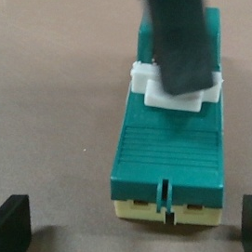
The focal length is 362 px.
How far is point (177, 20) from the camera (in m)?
0.139
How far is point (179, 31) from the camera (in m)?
0.139
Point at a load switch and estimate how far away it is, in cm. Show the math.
Position in the image: (169, 151)
Endpoints: (124, 117), (222, 117)
Span in pixels = 222 - 124 = 98 px
Real span ≈ 4.3 cm
Distance from the camera = focal length · real span / span in pixels = 362 · 4.3 / 98 = 15.9 cm
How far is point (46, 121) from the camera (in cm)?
20.0
